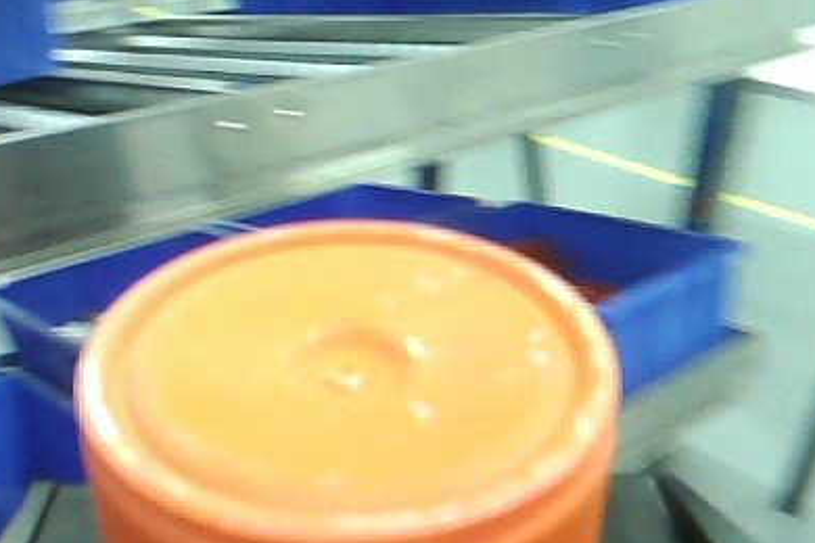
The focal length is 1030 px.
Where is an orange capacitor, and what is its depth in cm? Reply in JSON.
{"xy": [352, 512], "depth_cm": 7.5}
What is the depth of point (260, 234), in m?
0.109
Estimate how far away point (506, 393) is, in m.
0.086
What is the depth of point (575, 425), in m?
0.082
